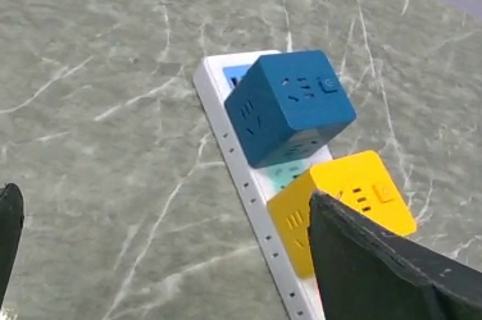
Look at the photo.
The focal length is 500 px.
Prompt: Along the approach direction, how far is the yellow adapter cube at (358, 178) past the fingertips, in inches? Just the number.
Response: 4.1

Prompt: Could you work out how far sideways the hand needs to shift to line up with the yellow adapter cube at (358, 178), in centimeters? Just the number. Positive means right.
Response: 11.4

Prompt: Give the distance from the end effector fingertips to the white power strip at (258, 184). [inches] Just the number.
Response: 8.7

